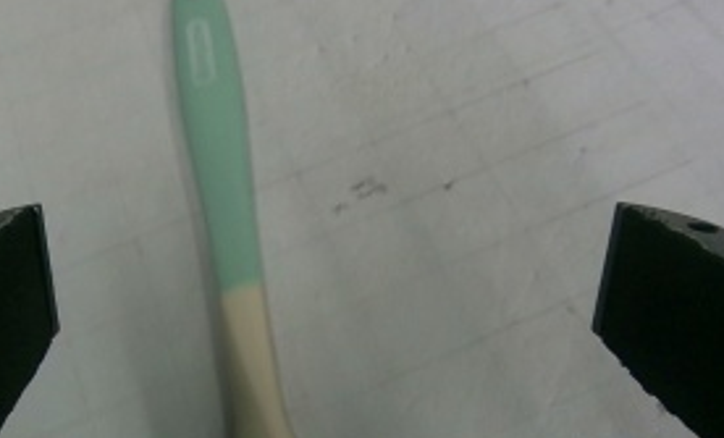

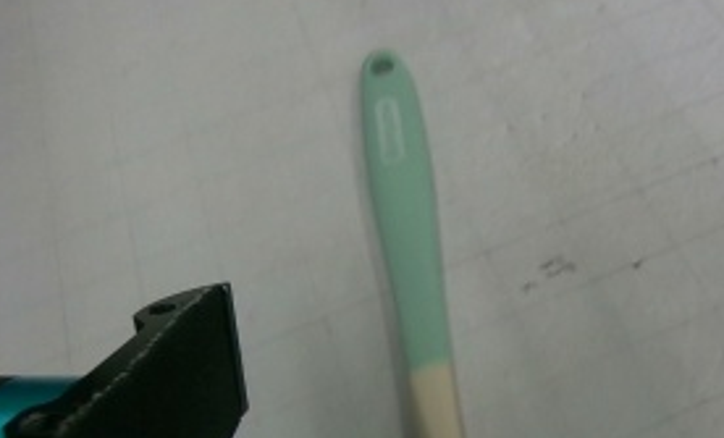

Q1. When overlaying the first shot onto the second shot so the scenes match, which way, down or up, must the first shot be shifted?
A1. down

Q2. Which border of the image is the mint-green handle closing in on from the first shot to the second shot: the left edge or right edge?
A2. right edge

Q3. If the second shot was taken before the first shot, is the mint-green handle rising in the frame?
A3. yes

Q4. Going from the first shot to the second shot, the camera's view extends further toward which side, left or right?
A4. left

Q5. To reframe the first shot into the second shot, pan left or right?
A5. left

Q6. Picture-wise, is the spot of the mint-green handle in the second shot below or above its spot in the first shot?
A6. below

